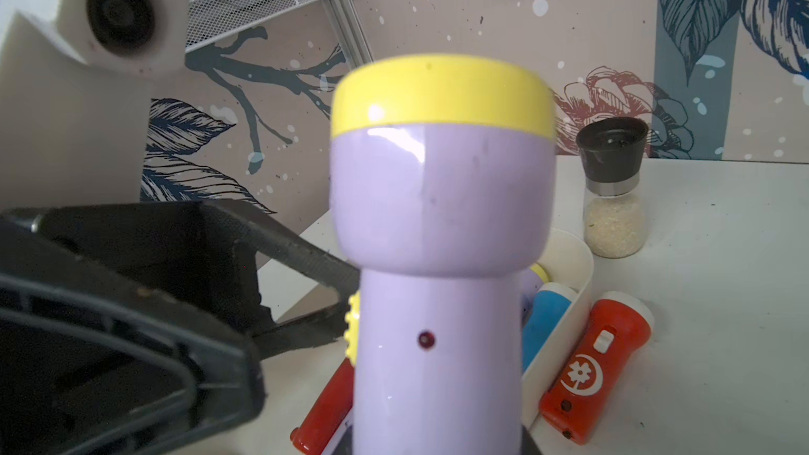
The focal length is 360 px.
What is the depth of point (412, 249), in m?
0.059
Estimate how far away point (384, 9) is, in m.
0.681
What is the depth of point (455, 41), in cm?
63.3
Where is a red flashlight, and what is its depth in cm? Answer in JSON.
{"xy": [619, 330], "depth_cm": 28.8}
